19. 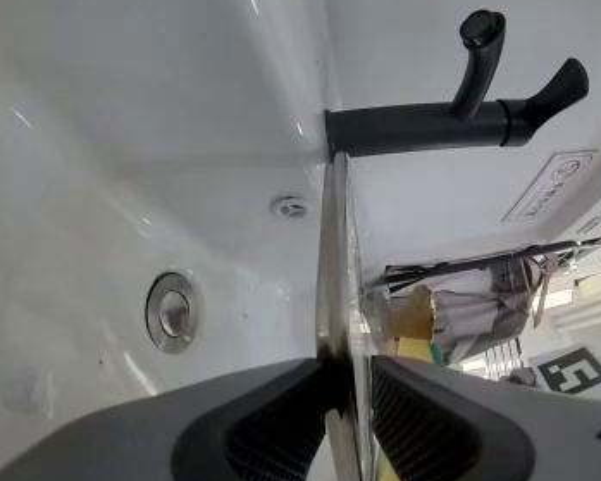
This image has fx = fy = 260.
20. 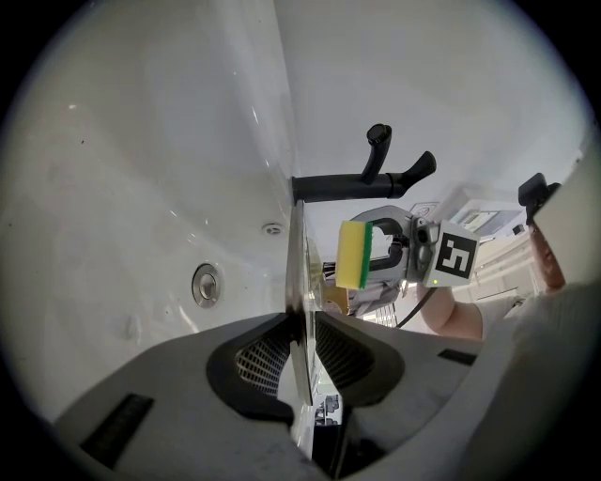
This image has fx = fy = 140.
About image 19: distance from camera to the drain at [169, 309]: 7.1 inches.
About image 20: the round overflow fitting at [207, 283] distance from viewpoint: 6.5 inches.
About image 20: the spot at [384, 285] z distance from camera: 34.8 inches.
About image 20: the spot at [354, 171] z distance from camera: 11.0 inches.
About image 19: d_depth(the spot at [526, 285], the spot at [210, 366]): 19.6 inches.
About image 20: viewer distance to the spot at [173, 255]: 4.6 inches.
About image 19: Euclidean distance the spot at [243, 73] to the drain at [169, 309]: 6.3 inches.
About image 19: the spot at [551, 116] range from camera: 5.1 inches.
